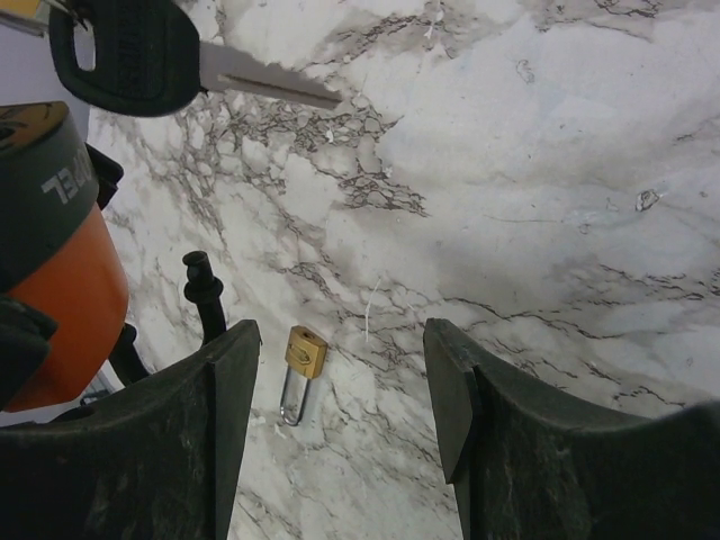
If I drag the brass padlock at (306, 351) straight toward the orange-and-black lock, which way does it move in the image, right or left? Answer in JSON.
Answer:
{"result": "left"}
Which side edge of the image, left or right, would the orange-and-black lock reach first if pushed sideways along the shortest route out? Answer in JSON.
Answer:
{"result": "left"}
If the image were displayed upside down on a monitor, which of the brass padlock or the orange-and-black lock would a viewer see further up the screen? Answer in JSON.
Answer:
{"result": "the brass padlock"}
